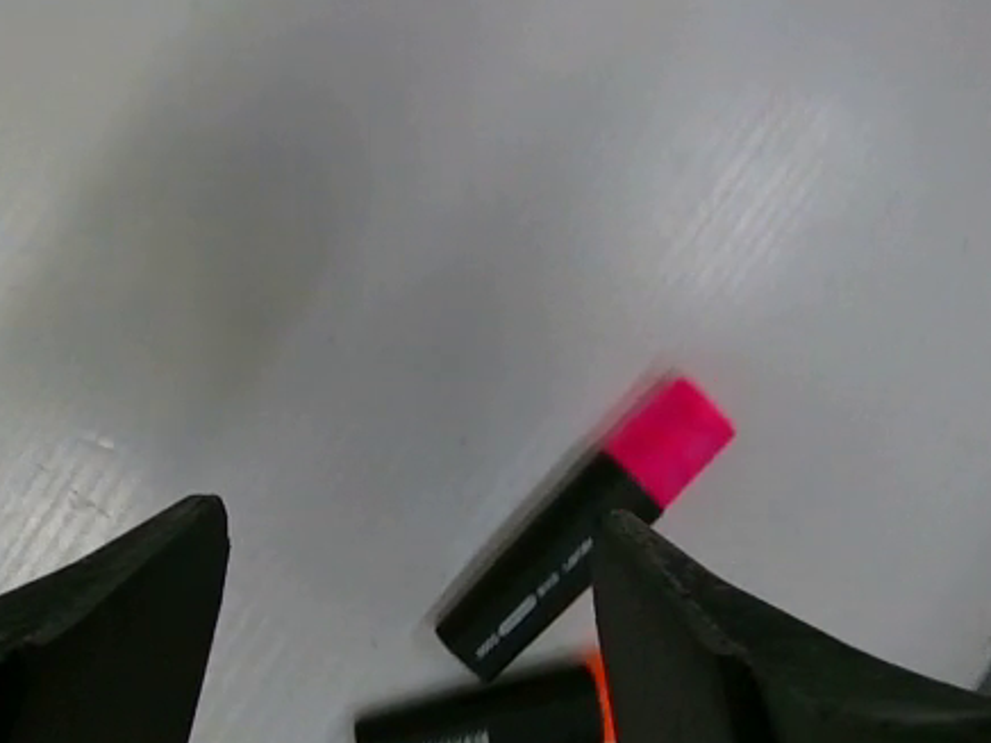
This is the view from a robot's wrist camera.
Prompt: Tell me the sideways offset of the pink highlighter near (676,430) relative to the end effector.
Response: Right: 73mm

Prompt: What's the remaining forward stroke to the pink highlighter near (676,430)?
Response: 82mm

